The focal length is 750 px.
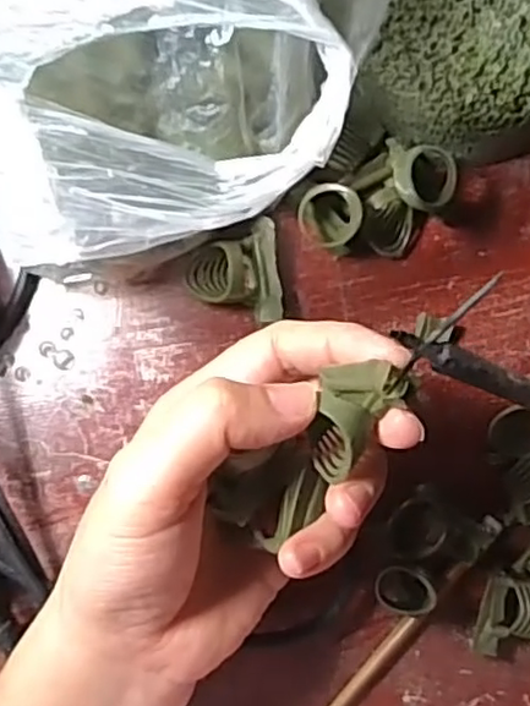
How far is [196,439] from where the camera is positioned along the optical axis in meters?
0.204

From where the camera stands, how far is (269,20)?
0.687 feet

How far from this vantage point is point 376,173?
30.6 centimetres

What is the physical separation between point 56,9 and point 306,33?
0.065 m

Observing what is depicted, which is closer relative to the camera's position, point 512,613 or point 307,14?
point 307,14

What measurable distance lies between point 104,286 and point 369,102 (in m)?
0.129

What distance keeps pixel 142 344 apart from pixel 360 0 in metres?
0.151

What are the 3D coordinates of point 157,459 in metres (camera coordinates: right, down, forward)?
(-0.029, 0.030, 0.208)

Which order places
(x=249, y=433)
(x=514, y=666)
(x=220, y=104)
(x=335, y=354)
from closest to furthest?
(x=249, y=433), (x=335, y=354), (x=220, y=104), (x=514, y=666)

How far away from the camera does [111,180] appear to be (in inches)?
8.32

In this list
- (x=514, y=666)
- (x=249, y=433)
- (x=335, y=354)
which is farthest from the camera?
(x=514, y=666)

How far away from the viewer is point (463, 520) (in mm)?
292

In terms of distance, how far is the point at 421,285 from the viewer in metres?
0.315

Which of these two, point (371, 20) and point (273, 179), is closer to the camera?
point (273, 179)

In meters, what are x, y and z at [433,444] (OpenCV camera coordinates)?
(0.072, 0.039, 0.308)

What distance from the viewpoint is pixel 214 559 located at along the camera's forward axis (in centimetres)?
24.2

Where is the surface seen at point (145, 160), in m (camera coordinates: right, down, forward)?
(-0.032, -0.052, 0.218)

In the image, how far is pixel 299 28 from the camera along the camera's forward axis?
212 mm

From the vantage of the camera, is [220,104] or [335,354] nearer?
[335,354]

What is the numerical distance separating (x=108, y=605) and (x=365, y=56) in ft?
0.691

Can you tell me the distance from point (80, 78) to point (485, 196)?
0.163 m

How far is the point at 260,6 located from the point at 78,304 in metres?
0.145

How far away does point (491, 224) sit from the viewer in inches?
12.51
